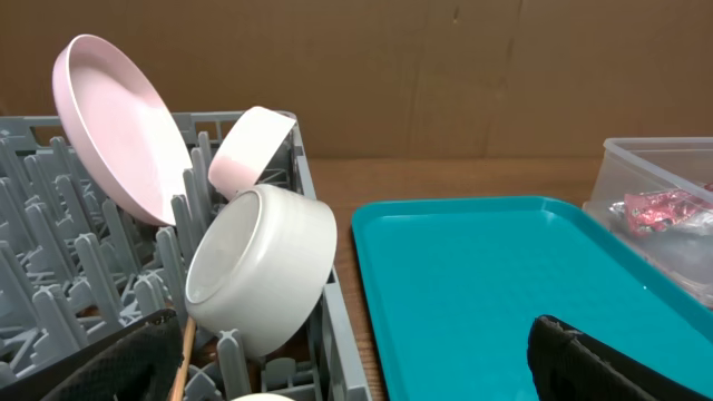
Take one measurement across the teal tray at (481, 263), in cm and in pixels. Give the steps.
Actual size ≈ 30.3 cm
Edge pixels: (367, 302), (687, 294)
Apparent size = √((687 - 367)² + (302 - 294)²) = 320 px
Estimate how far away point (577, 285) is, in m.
0.362
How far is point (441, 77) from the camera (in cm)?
56.7
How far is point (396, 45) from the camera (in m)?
0.535
